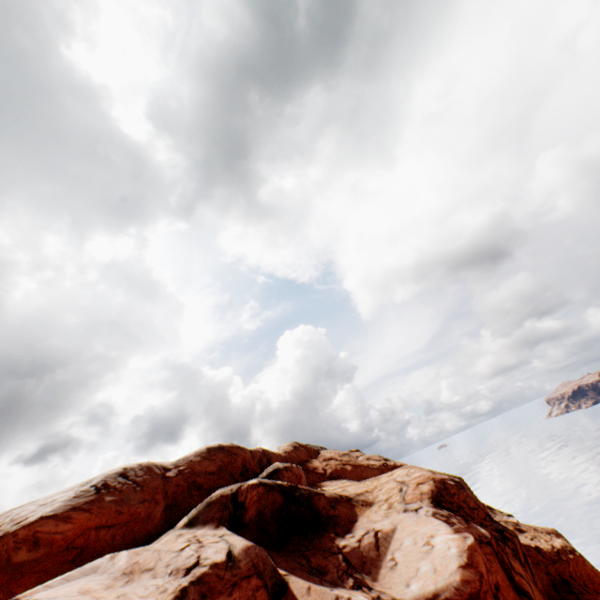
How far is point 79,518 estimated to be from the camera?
56.9 ft

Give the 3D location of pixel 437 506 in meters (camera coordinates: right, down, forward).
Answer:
(8.90, 13.39, 19.44)

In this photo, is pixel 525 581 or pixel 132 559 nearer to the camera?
pixel 132 559

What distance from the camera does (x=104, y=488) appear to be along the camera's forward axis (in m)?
19.8

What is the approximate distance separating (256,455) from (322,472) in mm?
7915

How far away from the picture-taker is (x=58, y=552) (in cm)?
1641

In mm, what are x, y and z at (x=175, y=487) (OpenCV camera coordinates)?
(-9109, 13784, 22000)

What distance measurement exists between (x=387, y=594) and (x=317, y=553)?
13.6 feet

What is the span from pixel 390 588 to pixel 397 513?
547cm

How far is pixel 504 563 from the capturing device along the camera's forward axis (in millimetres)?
16297

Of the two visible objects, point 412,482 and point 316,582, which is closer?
point 316,582

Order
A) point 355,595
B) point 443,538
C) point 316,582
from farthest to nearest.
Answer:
point 443,538
point 316,582
point 355,595

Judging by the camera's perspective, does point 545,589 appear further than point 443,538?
Yes

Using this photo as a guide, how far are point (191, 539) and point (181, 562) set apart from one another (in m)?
2.56

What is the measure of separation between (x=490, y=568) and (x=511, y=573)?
266cm

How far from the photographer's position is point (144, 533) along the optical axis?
1956cm

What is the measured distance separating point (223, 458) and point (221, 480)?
160 centimetres

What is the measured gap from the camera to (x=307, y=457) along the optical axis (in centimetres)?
3472

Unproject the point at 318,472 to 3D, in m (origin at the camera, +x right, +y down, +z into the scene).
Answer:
(1.91, 18.11, 31.41)

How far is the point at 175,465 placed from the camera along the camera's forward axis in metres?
24.3

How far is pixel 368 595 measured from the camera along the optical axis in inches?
532

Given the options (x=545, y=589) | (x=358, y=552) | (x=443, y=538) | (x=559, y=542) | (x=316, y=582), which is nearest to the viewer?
(x=316, y=582)

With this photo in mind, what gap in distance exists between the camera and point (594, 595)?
19984 mm
